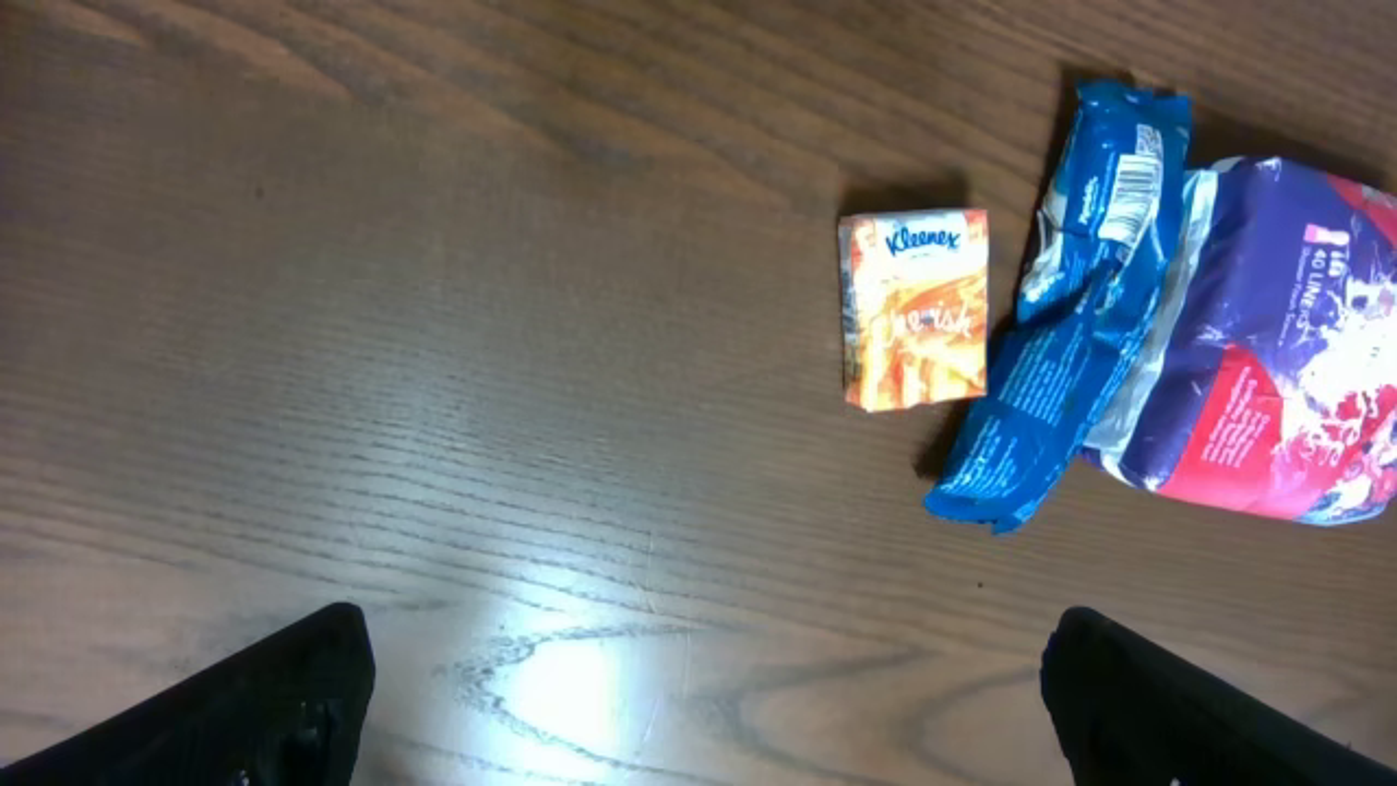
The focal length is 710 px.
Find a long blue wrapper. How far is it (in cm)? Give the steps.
Position in the image: (1114, 204)
Opposite edges: (993, 531), (1155, 95)
Size in the image = √((1155 - 993)² + (531 - 95)²) = 465 px
Physical size ≈ 18.7 cm
Distance from the camera = focal length · physical size / size in the image = 710 · 18.7 / 465 = 28.6 cm
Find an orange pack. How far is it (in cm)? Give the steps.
Position in the image: (913, 254)
Opposite edges: (912, 213), (920, 403)
Size in the image = √((920 - 912)² + (403 - 213)²) = 190 px
Physical size ≈ 7.2 cm
Distance from the camera = focal length · physical size / size in the image = 710 · 7.2 / 190 = 26.9 cm
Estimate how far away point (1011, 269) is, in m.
0.30
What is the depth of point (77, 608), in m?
0.26
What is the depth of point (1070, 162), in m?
0.27
